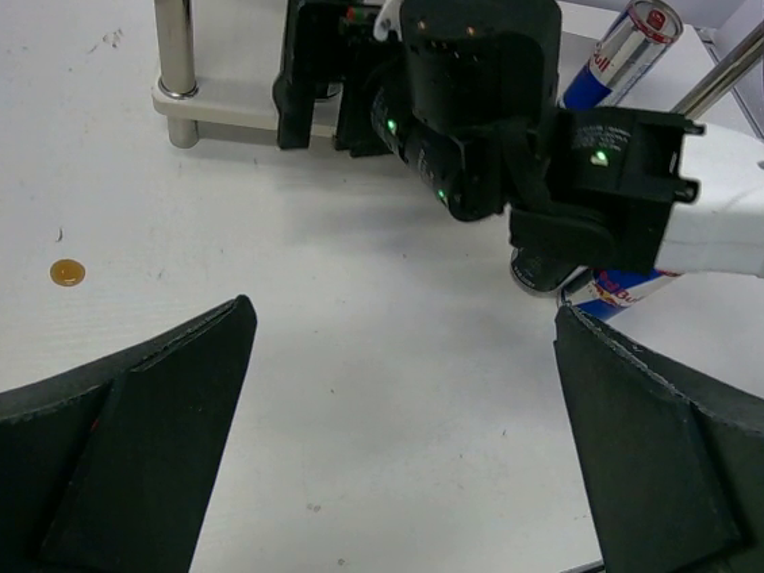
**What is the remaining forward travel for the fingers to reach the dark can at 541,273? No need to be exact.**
Approx. 22 cm

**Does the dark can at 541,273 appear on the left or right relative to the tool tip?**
Right

